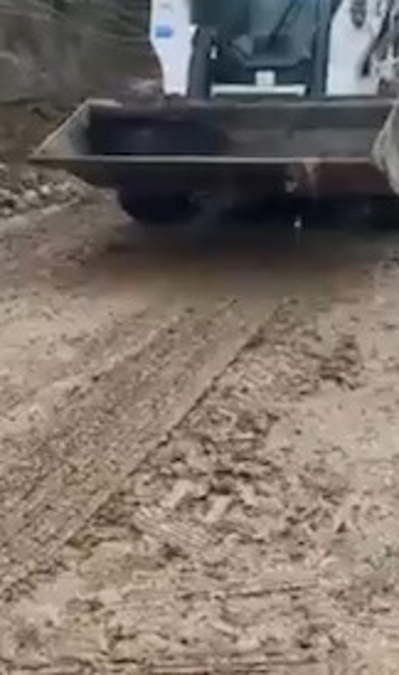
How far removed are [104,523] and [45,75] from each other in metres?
10.4

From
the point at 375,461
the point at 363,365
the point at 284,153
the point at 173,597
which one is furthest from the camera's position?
the point at 284,153

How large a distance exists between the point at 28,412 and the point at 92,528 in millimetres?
1337

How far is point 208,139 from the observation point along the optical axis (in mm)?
10056

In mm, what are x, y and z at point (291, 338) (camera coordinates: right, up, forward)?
(441, -6, 8418)

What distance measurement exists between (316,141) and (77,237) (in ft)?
5.62

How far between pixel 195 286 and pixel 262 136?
1.08 meters

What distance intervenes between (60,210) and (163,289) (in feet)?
8.20

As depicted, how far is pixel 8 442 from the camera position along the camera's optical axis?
6811mm

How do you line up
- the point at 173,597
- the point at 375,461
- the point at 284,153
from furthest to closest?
1. the point at 284,153
2. the point at 375,461
3. the point at 173,597

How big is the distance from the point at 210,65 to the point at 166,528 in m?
5.41

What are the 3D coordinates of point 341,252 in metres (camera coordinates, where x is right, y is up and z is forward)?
(0.83, 0.50, 10.38)

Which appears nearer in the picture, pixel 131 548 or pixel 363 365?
pixel 131 548

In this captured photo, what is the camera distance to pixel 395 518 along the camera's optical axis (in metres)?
5.97

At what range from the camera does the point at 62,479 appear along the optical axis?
21.0ft

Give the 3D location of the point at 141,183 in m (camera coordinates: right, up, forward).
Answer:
(-0.32, 0.86, 9.82)

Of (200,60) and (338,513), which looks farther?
(200,60)

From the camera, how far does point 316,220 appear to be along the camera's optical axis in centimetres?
1113

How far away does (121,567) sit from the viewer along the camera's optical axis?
18.3ft

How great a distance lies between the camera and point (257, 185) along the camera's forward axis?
963 centimetres

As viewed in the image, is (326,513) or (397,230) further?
(397,230)

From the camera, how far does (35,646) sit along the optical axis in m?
4.97

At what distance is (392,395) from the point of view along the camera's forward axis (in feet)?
24.5
